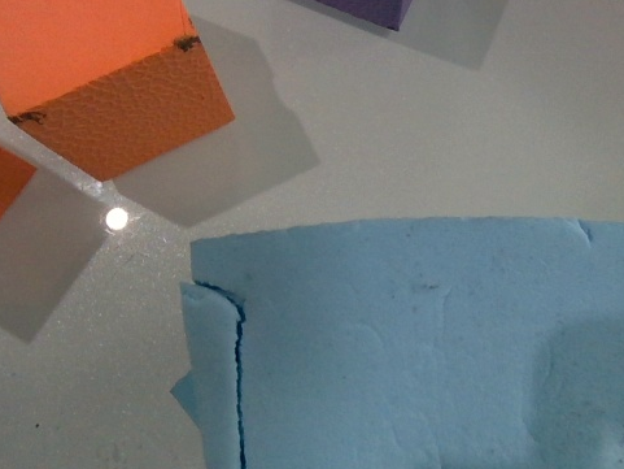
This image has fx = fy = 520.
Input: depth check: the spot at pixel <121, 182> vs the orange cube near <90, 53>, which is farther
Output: The spot at pixel <121, 182>.
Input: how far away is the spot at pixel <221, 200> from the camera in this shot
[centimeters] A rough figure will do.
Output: 21cm.
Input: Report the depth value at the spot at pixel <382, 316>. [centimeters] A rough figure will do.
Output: 6cm.
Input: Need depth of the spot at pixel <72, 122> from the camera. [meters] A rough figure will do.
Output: 0.17m.
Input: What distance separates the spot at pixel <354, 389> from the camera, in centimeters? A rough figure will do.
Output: 6cm.
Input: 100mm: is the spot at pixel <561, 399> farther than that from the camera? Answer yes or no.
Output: No.
